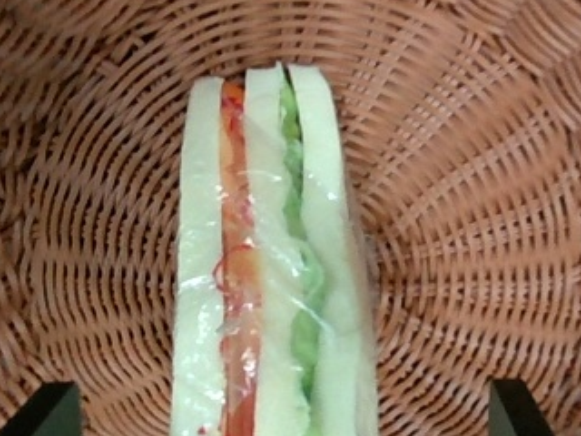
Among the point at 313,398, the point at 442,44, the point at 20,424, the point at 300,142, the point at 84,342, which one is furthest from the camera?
the point at 84,342

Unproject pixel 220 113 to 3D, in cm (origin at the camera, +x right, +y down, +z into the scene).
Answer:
(-2.2, -3.4, 22.9)

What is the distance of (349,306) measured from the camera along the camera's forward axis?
18.9 centimetres

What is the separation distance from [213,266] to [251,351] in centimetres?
2.8

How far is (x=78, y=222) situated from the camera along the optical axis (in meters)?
0.280

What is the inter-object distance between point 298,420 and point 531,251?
12.8cm

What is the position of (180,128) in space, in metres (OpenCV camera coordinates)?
(-0.040, -0.034, 0.266)

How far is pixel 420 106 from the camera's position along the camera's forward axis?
9.76 inches

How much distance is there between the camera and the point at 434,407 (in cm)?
27.5

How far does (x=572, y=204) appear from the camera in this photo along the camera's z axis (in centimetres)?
24.7

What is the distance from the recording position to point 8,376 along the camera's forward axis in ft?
0.951

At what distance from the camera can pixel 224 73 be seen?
0.255 meters

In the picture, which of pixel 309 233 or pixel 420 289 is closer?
pixel 309 233

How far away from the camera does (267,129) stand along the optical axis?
0.221 meters

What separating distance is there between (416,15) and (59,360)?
194 millimetres

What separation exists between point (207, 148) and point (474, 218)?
102mm

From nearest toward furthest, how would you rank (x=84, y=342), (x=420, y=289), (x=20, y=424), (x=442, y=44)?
(x=20, y=424) < (x=442, y=44) < (x=420, y=289) < (x=84, y=342)

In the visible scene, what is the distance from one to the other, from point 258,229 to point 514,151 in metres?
0.105

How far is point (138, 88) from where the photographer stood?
10.31 inches

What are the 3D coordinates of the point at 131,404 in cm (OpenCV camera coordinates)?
(-6.1, 7.3, 29.4)

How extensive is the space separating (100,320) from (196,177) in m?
0.100

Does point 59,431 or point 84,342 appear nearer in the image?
point 59,431

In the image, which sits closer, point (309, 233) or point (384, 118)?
point (309, 233)
